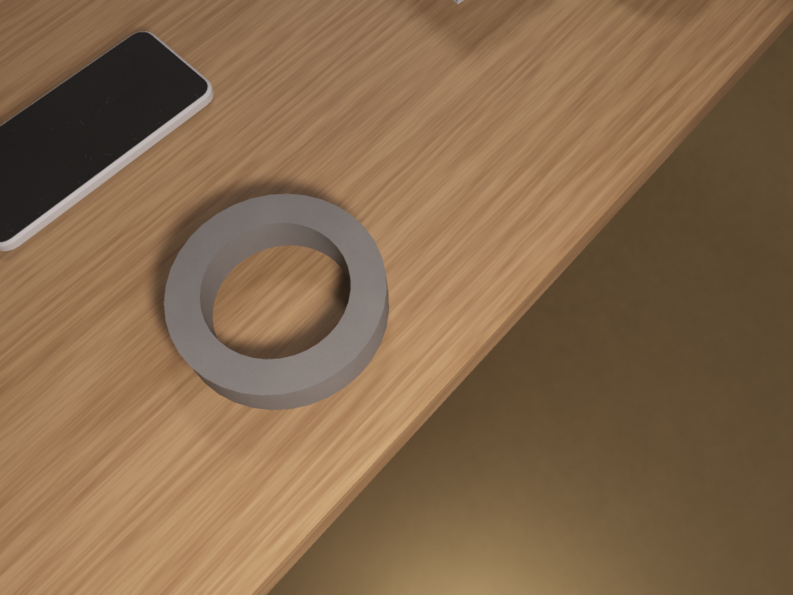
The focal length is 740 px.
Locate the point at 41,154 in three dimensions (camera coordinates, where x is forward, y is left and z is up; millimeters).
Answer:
(431, 208, 84)

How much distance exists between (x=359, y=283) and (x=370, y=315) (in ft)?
0.06

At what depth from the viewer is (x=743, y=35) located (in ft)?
1.50

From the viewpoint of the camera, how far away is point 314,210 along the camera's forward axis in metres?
0.39

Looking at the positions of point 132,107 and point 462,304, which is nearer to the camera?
point 462,304

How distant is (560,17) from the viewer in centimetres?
47.0

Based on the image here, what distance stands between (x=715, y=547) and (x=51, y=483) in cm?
109.2

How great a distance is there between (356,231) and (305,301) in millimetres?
47

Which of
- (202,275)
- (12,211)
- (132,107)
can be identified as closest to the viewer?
(202,275)

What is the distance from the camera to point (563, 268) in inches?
16.55

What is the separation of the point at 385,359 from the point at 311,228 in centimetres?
7.8

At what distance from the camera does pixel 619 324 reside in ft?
4.37

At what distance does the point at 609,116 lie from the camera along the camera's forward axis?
0.43 metres

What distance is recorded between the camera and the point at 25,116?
0.44m

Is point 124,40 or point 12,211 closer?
point 12,211

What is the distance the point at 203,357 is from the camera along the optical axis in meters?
0.35

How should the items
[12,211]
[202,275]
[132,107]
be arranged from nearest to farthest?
[202,275] < [12,211] < [132,107]

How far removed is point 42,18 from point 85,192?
152 mm

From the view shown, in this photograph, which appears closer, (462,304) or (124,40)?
(462,304)

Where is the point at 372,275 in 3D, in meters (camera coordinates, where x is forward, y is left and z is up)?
(0.370, 0.012, 0.011)

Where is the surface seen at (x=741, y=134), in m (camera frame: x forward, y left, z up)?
(1.497, -0.701, 0.332)

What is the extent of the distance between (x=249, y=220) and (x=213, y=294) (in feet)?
0.14

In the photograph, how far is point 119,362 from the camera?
381 mm
